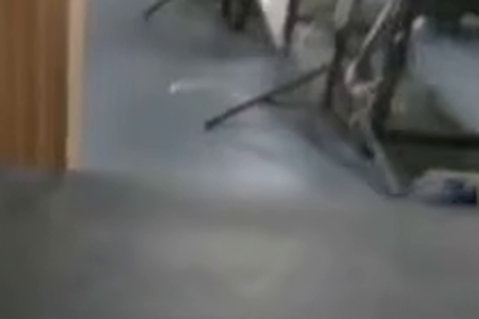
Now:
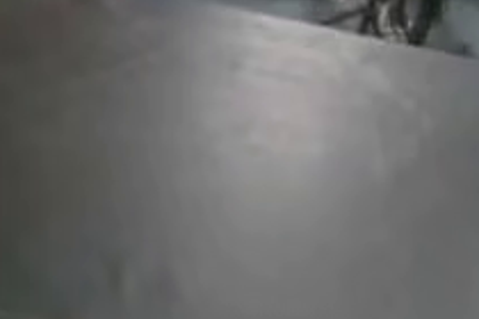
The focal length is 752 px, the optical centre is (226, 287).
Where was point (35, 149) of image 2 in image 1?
out of view
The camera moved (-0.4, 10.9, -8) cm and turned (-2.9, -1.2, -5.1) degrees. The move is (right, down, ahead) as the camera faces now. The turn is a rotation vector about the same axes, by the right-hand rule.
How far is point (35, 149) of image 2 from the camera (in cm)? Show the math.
In image 1: out of view, so can't triangulate
Estimated depth ≈ 33.8 cm
